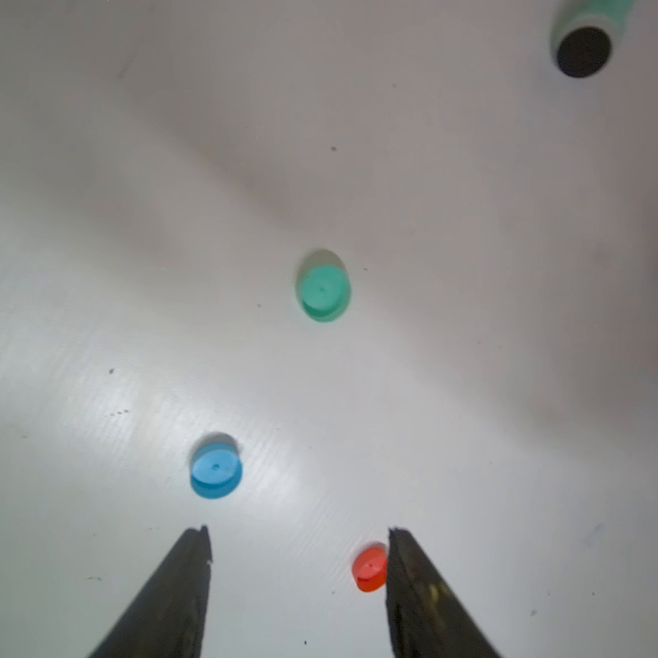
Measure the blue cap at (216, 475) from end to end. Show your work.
Physical span ~ 2.9 cm
Edges: (216, 442), (216, 498)
Span in the image = 498 - 442 = 56 px
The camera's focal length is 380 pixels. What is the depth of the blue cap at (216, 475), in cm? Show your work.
Distance = focal length * physical span / span in the image = 380 * 2.9 / 56 = 19.7 cm
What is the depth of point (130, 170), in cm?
14.8
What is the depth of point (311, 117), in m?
0.164
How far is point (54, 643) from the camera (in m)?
0.194
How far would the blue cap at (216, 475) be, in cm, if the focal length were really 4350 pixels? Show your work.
Distance = focal length * physical span / span in the image = 4350 * 2.9 / 56 = 225.3 cm
